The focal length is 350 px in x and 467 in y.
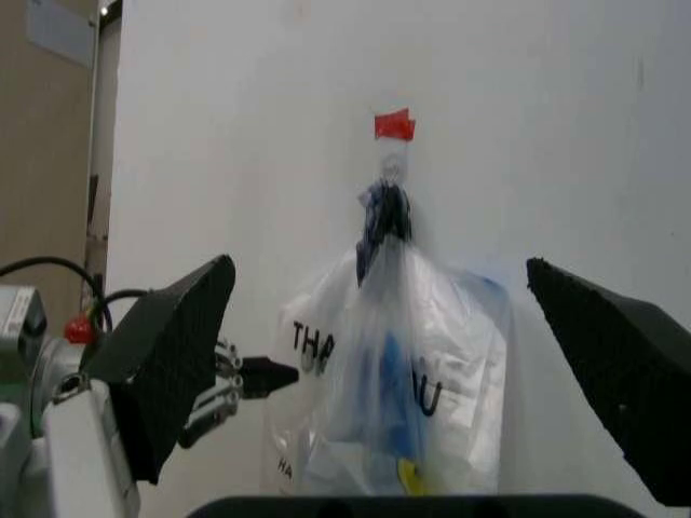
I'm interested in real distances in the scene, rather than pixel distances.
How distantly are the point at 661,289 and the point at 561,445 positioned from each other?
0.14 meters

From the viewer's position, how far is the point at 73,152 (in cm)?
191.3

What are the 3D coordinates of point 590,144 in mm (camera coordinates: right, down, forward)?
(253, -91, 355)

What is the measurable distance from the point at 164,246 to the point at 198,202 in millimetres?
125

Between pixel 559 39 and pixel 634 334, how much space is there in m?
0.39

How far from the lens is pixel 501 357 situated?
0.34m

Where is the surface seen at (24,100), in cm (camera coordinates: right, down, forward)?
(-157.9, -60.5, 172.7)

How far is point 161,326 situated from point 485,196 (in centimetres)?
39.3

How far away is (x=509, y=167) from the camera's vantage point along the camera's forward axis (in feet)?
1.29

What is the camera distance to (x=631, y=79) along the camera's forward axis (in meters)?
0.34

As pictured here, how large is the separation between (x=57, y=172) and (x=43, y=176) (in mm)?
65

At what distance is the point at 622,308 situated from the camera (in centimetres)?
8.4

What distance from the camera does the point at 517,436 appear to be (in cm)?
37.2

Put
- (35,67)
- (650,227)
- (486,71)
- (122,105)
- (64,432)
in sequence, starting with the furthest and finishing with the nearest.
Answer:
(35,67) → (122,105) → (486,71) → (650,227) → (64,432)

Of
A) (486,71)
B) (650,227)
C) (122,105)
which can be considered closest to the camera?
(650,227)

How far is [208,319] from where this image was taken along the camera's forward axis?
99 millimetres

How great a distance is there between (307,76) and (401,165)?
20.6 cm

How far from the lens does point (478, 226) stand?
408 mm

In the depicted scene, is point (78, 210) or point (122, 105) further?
point (78, 210)

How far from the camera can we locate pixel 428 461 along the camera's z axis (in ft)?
1.15

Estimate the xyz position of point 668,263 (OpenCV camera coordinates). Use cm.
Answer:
(30.0, 0.0, 31.9)

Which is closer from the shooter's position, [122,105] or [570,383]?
[570,383]

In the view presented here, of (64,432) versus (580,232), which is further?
(580,232)
